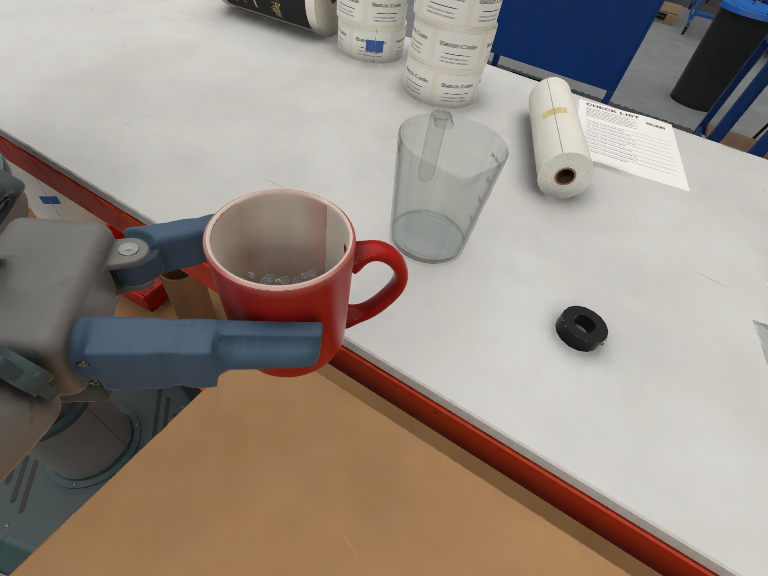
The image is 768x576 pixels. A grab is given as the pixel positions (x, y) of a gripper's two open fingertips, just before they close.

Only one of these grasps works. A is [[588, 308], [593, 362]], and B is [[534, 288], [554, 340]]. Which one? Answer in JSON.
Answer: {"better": "A", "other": "slips"}

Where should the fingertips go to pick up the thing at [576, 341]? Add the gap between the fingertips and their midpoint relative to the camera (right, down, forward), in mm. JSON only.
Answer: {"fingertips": [[551, 311], [607, 351]], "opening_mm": 72, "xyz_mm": [224, 50, 450]}

